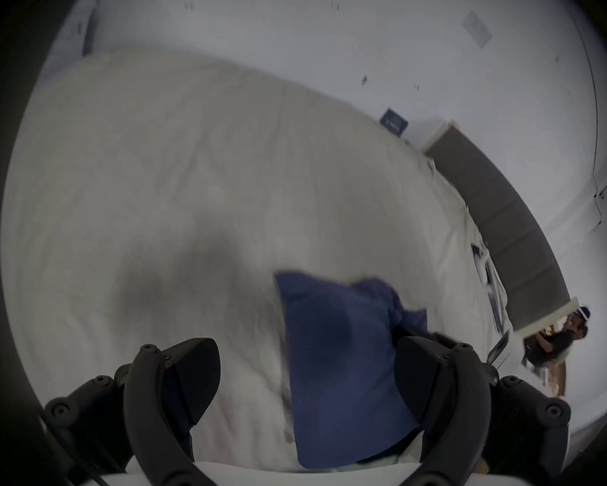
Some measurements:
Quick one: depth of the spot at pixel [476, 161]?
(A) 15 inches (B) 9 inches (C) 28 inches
(C)
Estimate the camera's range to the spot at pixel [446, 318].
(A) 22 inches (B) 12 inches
(B)
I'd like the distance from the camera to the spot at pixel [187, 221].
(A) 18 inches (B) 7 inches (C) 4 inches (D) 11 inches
(B)
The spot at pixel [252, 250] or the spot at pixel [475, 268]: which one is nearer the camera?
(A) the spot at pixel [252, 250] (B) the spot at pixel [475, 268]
(A)
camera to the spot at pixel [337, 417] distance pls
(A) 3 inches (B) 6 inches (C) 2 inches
(B)
